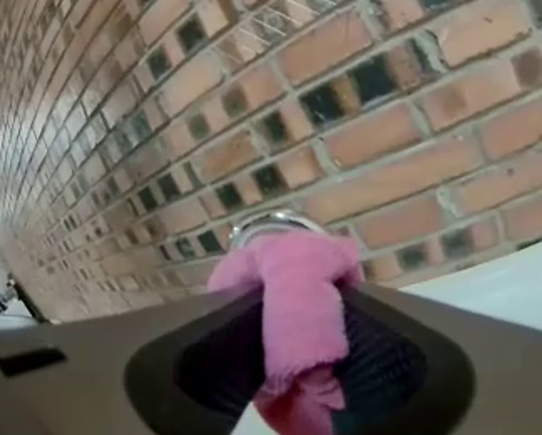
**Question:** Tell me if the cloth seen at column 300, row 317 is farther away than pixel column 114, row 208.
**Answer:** no

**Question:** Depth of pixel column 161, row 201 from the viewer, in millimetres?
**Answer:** 483 millimetres

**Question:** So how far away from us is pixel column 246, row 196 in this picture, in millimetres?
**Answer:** 392 millimetres

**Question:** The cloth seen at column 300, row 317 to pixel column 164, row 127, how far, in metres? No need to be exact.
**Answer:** 0.40 metres

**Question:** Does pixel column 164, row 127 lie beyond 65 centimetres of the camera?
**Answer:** no

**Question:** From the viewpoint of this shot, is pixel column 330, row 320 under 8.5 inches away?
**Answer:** yes

